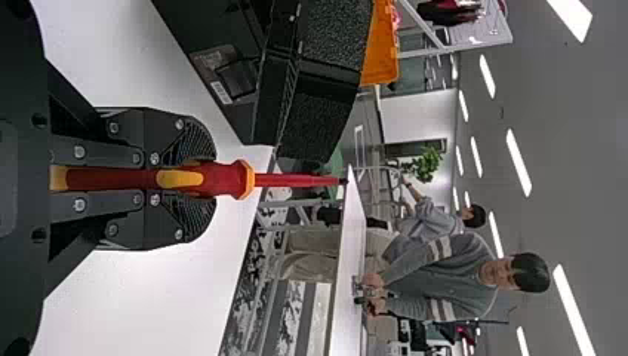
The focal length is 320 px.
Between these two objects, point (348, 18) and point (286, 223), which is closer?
point (348, 18)

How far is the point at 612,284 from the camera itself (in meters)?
2.915

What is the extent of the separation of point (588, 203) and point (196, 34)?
4045 mm

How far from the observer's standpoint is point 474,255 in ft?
5.589

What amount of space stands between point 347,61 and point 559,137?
4.695 metres

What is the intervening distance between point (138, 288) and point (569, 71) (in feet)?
14.676

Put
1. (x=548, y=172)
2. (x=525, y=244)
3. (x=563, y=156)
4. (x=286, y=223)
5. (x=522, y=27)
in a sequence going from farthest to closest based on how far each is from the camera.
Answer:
1. (x=525, y=244)
2. (x=522, y=27)
3. (x=548, y=172)
4. (x=563, y=156)
5. (x=286, y=223)

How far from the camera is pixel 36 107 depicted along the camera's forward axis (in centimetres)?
9.7

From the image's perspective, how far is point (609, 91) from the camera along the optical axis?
284.0 cm

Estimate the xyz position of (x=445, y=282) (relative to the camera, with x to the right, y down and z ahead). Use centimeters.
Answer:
(68.2, 57.4, 173.5)

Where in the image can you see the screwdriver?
[288, 180]

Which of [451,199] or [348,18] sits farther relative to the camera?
[451,199]

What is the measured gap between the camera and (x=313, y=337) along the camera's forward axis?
311.6 centimetres

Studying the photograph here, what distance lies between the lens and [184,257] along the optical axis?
1.579 ft

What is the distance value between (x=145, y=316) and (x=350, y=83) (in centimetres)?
42.0

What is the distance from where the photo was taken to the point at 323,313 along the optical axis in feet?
11.500

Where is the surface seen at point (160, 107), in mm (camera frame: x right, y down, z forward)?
(-228, -99, 461)

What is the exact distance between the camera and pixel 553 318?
13.814 feet
